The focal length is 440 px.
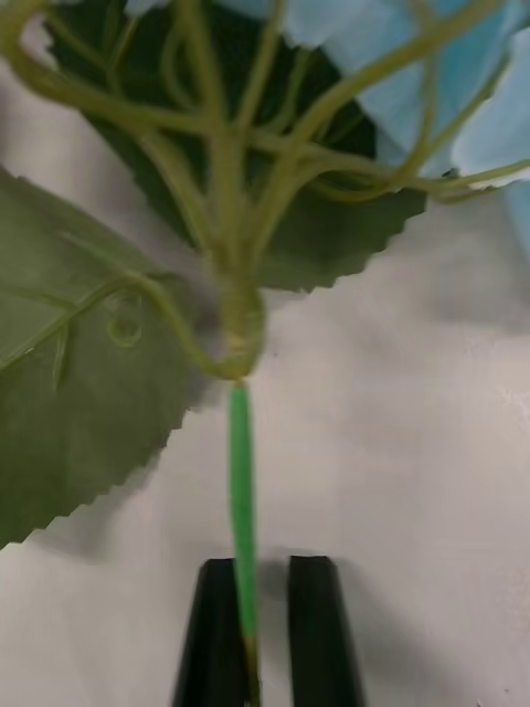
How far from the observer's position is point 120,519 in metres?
0.123

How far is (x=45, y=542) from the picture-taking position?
13.2 centimetres

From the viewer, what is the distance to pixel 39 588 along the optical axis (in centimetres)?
13.3
